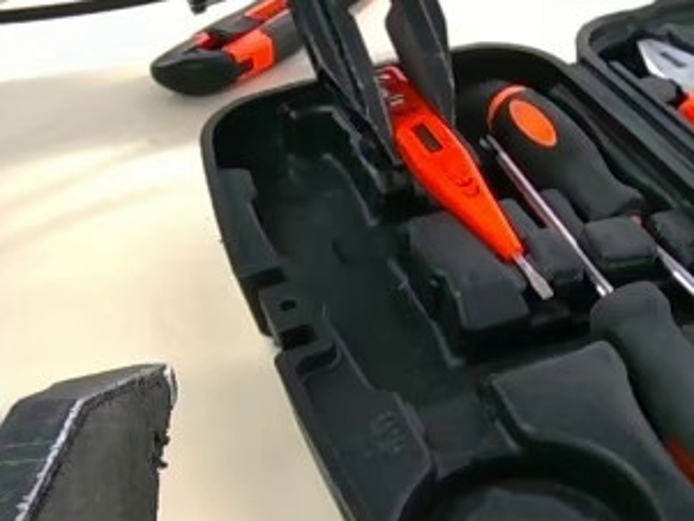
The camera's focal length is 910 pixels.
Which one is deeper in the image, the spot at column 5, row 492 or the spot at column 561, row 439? spot at column 561, row 439
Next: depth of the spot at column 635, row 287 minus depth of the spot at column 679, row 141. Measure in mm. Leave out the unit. -53
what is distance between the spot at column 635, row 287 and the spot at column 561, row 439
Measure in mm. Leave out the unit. 57
